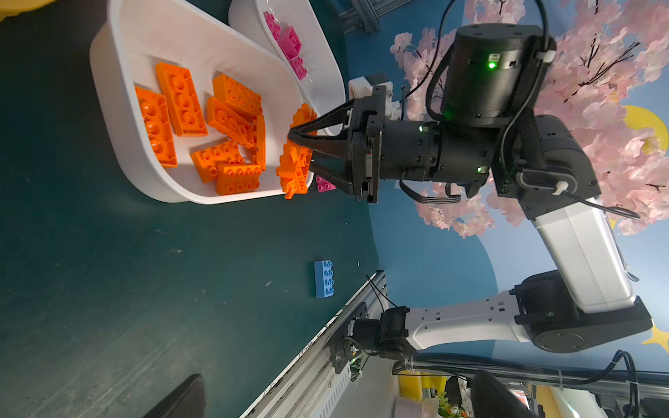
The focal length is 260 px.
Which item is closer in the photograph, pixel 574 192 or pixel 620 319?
pixel 574 192

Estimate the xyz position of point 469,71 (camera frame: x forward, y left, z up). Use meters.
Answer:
(0.212, -0.106, 0.100)

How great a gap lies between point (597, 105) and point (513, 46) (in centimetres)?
39.9

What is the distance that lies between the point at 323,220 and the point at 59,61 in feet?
1.27

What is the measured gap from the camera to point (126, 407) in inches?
7.97

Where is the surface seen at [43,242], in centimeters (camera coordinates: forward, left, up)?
(18.2, 19.9, -2.1)

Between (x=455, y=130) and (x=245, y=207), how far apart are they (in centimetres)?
26.1

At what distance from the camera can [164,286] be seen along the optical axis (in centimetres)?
24.5

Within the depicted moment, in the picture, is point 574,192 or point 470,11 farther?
point 470,11

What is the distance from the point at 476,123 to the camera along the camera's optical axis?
0.23 metres

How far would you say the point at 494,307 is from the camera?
0.41 metres

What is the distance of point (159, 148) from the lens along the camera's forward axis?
251mm

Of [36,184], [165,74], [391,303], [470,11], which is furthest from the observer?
[391,303]

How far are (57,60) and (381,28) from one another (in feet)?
2.50

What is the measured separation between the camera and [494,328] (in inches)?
15.66

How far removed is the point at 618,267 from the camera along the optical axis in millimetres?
279

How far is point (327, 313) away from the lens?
0.50m

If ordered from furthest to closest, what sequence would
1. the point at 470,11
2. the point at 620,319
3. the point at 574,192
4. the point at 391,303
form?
the point at 391,303 > the point at 470,11 > the point at 620,319 > the point at 574,192

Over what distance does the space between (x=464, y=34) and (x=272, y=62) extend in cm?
23.1

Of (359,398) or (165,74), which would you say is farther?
(359,398)

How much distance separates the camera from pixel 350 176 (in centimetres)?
26.4

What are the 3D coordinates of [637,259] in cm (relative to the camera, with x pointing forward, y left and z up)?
(59.2, -71.3, -10.9)

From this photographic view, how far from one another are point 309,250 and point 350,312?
205 millimetres
